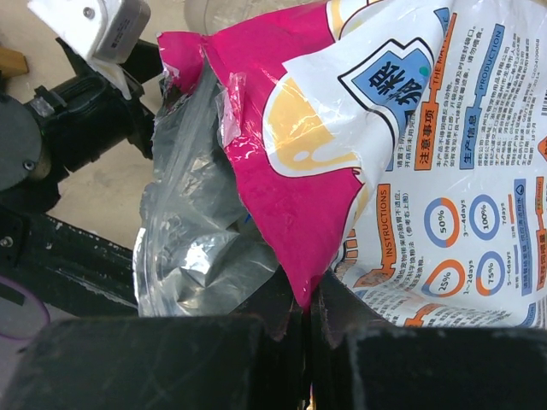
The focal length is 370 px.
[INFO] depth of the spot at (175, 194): 140 mm
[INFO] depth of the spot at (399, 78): 122 mm
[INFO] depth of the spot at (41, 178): 249 mm
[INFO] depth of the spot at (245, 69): 118 mm
